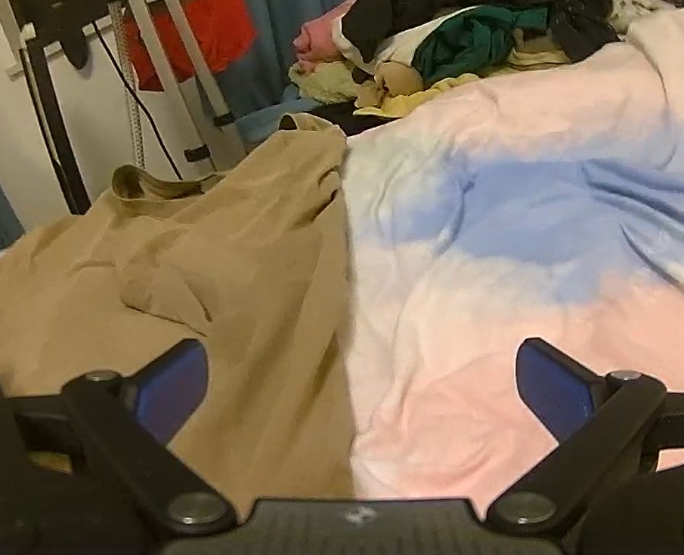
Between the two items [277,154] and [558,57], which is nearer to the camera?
[277,154]

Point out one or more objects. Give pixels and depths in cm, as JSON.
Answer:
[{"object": "pastel duvet", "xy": [657, 214], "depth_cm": 32.7}]

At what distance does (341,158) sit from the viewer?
0.490 m

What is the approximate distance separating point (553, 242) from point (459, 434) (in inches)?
6.26

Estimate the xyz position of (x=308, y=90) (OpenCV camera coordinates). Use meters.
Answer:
(-0.079, -0.430, 1.245)

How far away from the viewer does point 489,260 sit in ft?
1.186

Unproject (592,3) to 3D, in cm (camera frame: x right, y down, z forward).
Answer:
(52.7, -56.4, 98.6)

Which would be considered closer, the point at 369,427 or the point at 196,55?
the point at 369,427

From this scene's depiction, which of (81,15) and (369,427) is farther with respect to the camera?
(81,15)

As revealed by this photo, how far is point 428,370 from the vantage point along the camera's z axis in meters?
0.309

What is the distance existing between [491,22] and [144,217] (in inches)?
32.86

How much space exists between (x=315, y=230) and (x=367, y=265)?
50 millimetres

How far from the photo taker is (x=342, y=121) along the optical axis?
113.7 centimetres

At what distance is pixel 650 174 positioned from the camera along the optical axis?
35.9 centimetres

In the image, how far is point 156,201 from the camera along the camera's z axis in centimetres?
55.8

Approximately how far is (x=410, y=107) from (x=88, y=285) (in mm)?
785

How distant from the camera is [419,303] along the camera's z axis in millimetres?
352

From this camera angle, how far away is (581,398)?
9.9cm
